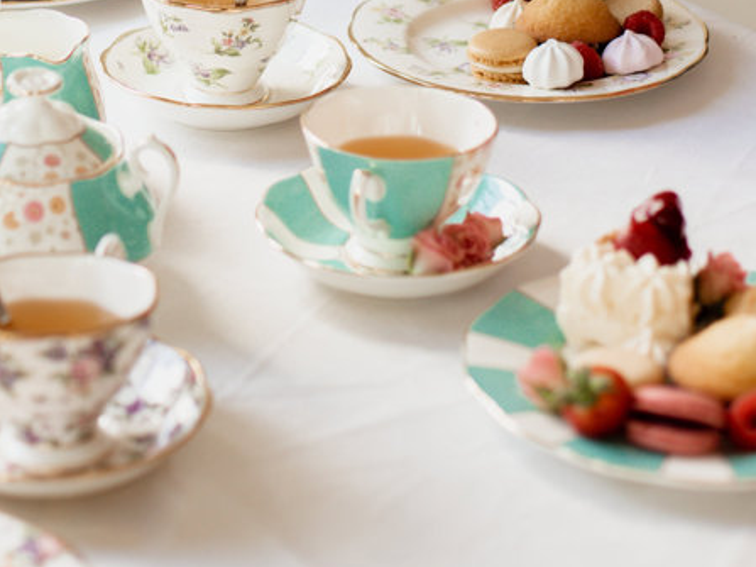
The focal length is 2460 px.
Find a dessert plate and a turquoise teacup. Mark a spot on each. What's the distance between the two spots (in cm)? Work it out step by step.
Dessert plate: at (464, 9), depth: about 154.3 cm
Turquoise teacup: at (394, 163), depth: about 115.7 cm
Offset across the image: about 12.0 cm
Depth offset = 154.3 - 115.7 = 38.6 cm
Straight-line distance = sqrt(offset across the image^2 + depth offset^2) = sqrt(12.0^2 + 38.6^2) = 40.4 cm
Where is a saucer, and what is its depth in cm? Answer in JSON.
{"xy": [127, 422], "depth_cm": 105.1}
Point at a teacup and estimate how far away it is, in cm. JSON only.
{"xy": [49, 349], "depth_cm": 98.8}
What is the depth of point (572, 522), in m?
1.01
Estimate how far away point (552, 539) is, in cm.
100.1
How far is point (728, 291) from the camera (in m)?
1.09
